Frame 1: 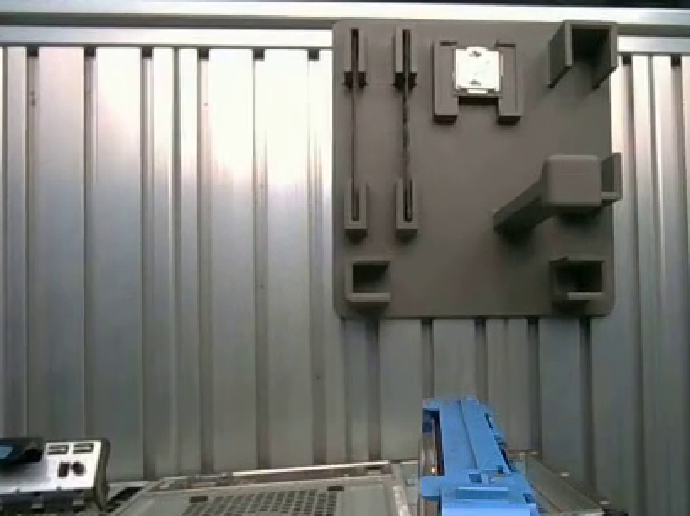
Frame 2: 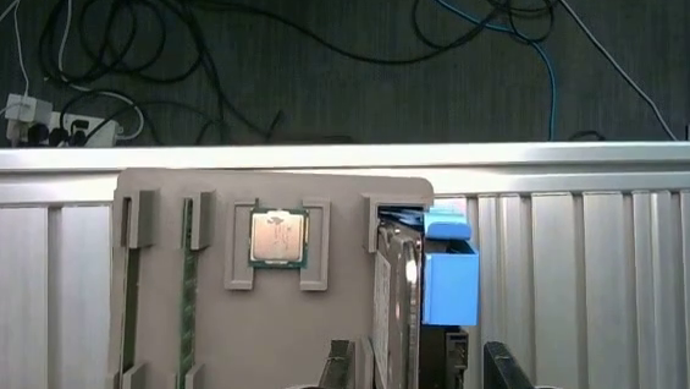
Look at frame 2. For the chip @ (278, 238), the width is 3.5 cm.
